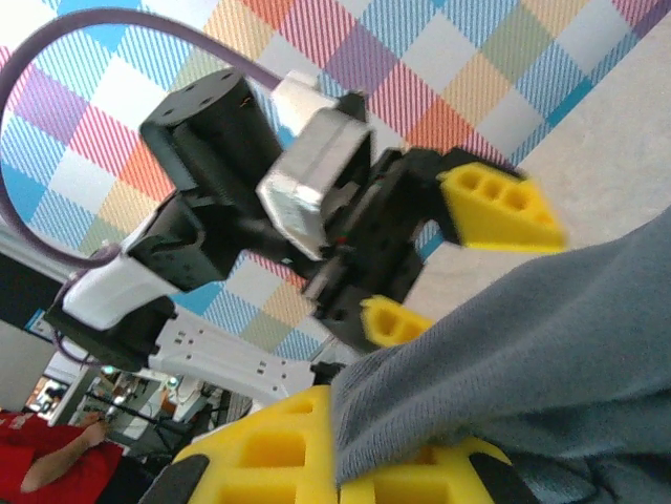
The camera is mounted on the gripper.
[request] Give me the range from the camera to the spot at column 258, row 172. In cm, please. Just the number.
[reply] 23.7
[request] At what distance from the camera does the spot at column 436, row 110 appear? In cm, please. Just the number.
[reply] 67.9
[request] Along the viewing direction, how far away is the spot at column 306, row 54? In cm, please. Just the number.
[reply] 62.5
